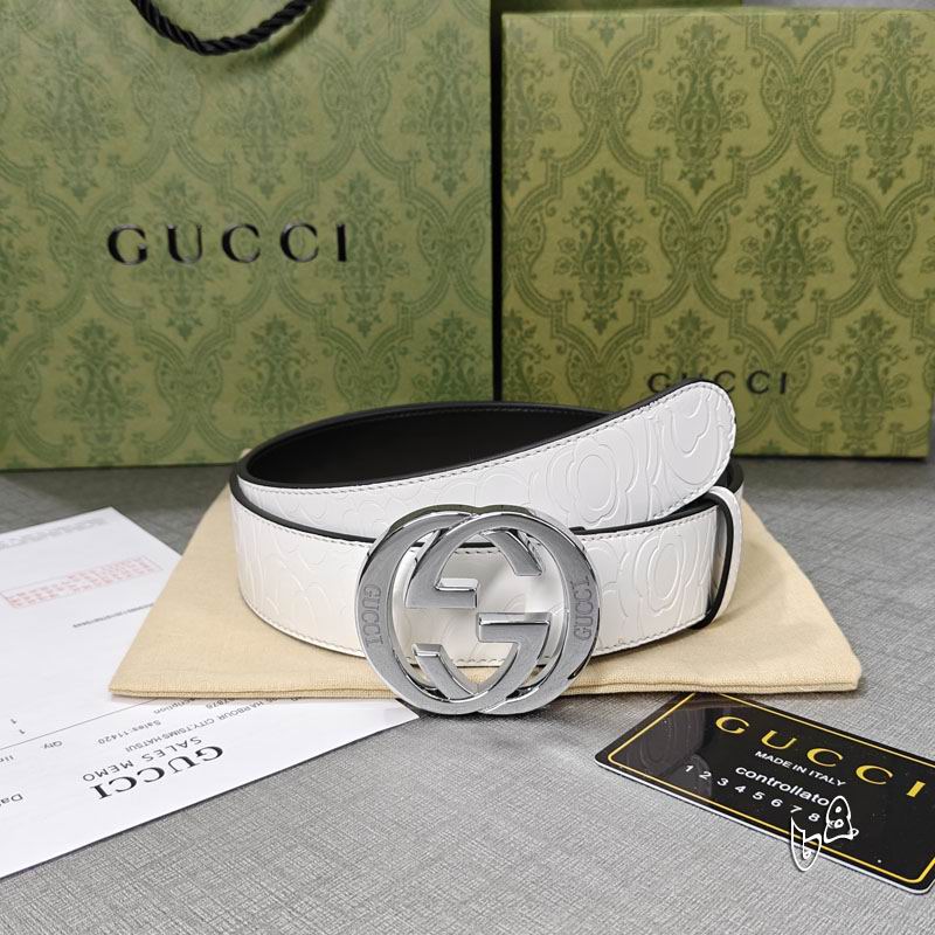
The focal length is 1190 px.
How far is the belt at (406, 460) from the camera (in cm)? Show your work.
Edges: (234, 553), (740, 513)
True size ~ 17.1 cm
Size in the image = sqrt((740 - 234)**2 + (553 - 513)**2) = 508 px
Depth = focal length * true size / size in the image = 1190 * 17.1 / 508 = 40.1 cm
